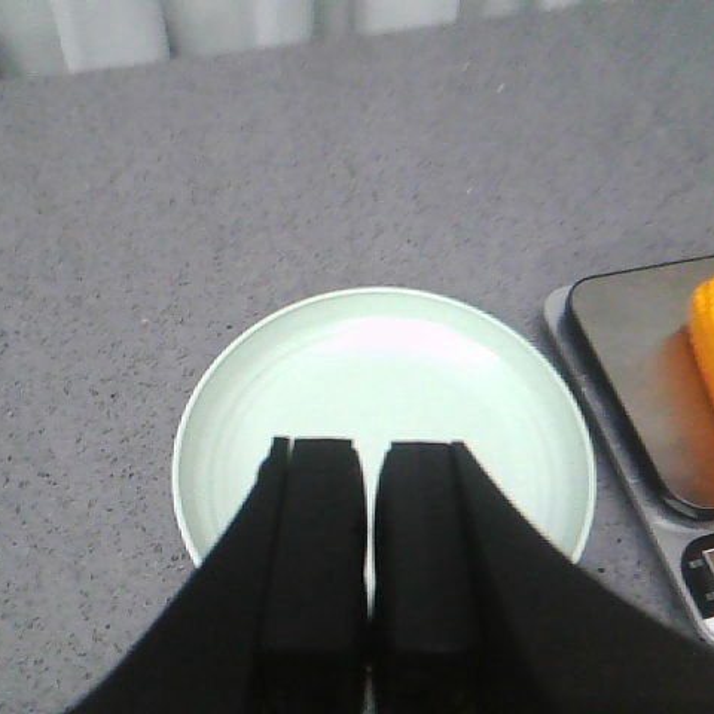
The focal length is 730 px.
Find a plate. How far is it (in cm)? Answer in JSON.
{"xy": [377, 368], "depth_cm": 40.1}
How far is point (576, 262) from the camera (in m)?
0.476
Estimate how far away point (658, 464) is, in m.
0.344
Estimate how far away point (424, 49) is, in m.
0.632
